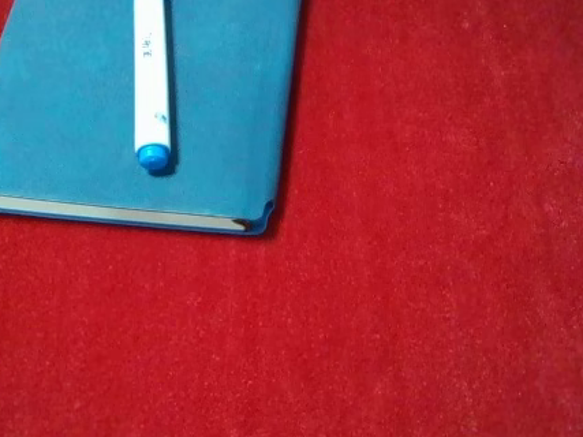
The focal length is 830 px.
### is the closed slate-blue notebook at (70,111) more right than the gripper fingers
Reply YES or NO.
NO

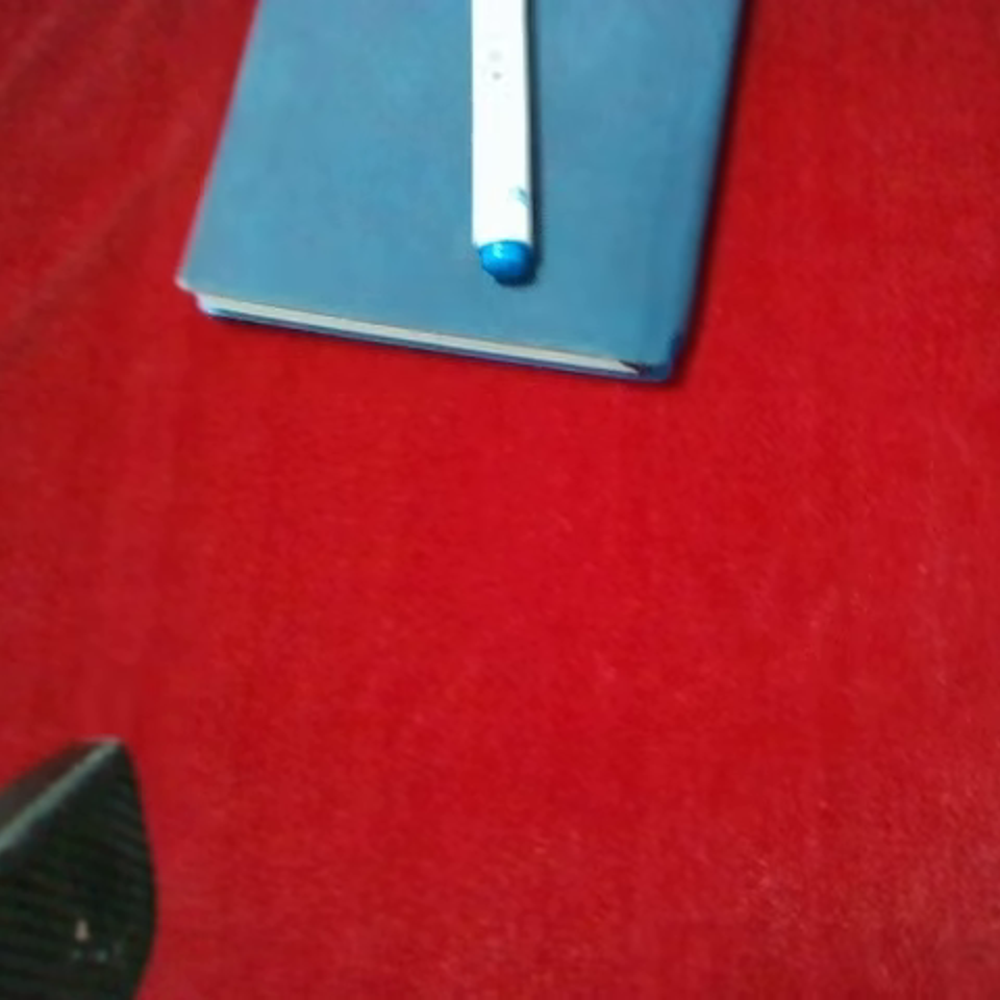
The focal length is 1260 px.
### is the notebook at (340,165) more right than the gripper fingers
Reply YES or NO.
NO

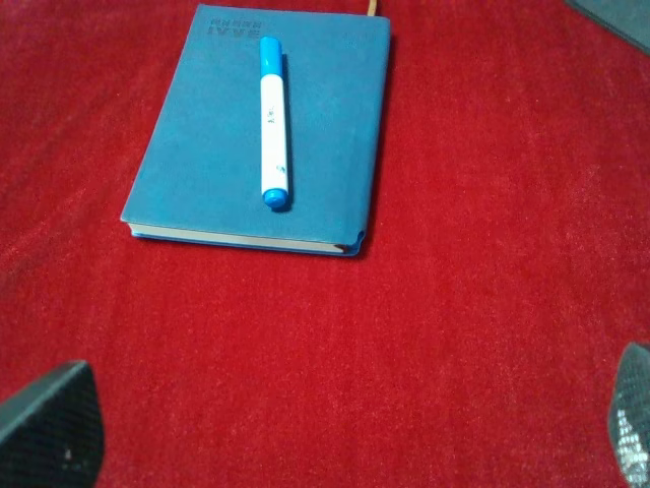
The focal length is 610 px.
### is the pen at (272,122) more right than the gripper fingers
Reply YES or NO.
NO

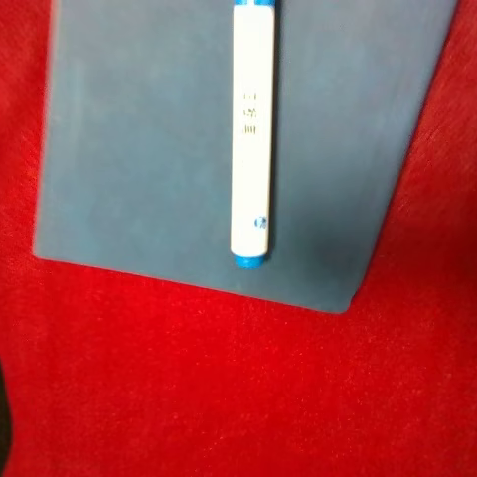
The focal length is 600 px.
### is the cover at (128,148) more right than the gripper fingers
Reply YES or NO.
NO

